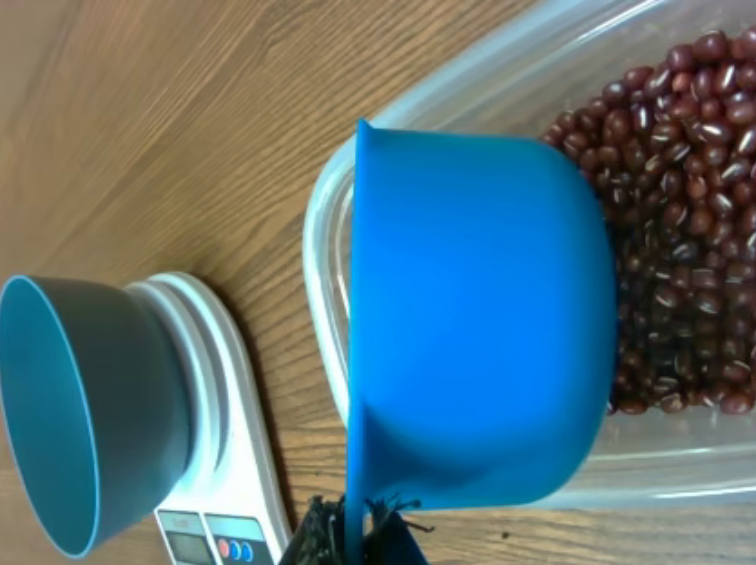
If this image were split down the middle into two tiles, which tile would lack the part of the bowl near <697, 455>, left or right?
left
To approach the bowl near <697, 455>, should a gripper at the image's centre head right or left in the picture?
right
